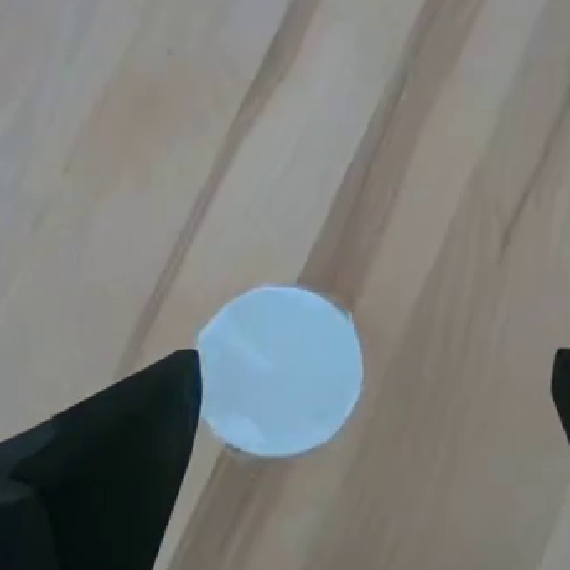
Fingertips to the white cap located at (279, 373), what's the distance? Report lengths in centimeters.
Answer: 4.1 cm.
